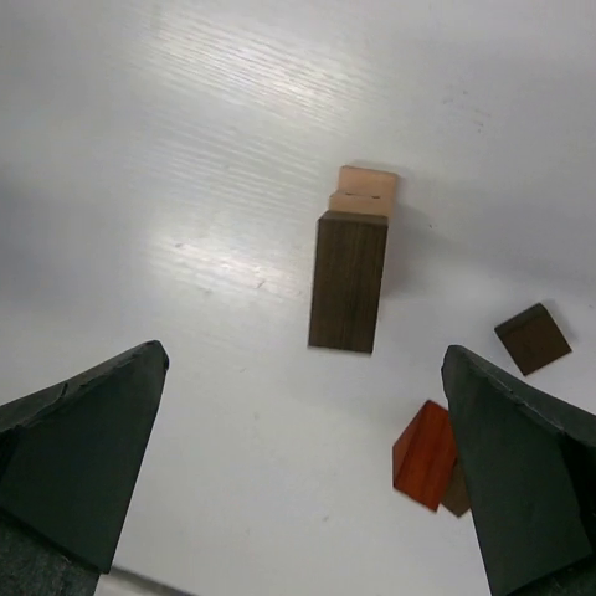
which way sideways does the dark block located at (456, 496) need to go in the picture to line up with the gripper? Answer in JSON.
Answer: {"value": "left"}
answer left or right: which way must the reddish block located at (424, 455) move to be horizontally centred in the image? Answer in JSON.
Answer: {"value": "left"}
